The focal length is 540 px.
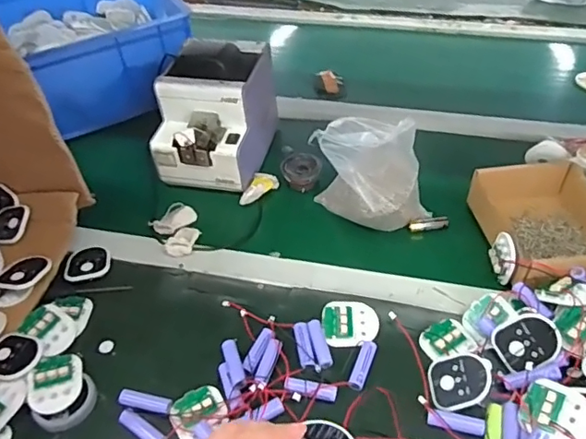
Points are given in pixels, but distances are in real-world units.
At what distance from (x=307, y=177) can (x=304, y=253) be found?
0.12 metres

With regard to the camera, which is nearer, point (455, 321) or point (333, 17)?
point (455, 321)

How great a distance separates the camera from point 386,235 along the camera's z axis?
67.2 centimetres

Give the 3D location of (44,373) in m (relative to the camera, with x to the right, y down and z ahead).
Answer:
(-0.239, 0.148, 0.525)

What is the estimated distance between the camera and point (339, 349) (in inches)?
21.21

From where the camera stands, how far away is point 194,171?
706 mm

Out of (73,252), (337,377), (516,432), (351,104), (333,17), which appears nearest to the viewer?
(516,432)

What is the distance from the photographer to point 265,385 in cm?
50.4

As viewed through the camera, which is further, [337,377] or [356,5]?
[356,5]

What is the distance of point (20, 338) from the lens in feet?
1.82

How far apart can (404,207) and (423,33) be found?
55.6cm

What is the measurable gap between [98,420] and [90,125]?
48.0 cm

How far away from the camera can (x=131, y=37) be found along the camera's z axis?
0.79 meters

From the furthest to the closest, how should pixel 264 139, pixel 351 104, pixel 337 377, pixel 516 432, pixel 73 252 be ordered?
pixel 351 104 > pixel 264 139 > pixel 73 252 > pixel 337 377 > pixel 516 432

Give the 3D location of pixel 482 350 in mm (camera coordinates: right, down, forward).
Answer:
(184, 128, 517)

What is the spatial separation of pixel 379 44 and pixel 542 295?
629mm

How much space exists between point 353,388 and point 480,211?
27.8 centimetres

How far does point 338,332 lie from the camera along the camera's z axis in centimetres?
54.7

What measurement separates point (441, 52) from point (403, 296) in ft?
1.95

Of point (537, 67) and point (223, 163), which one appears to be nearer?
point (223, 163)

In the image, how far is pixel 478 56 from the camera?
98.7 cm

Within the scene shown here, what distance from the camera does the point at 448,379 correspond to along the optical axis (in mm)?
498

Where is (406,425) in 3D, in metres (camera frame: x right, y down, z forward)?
(0.101, 0.184, 0.475)
